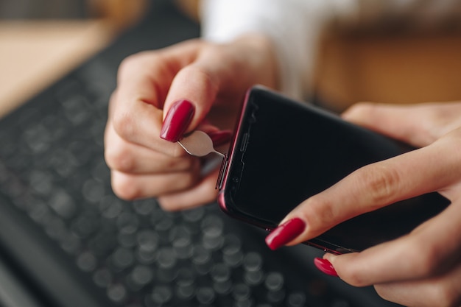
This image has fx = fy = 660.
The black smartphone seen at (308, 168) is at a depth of 36 cm.
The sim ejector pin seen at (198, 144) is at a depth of 36 cm.
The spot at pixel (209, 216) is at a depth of 47 cm.
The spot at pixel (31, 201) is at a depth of 48 cm.
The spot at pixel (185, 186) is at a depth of 43 cm.
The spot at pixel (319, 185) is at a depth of 36 cm.
